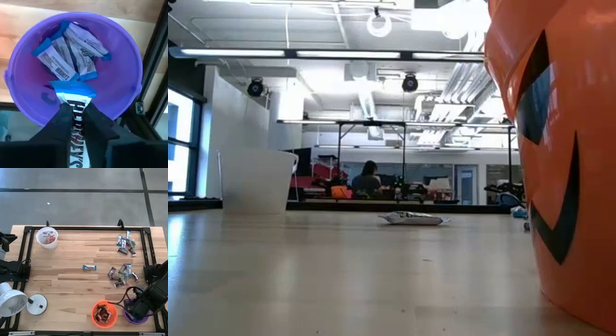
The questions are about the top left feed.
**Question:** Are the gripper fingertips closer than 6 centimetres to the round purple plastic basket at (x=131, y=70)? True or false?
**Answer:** false

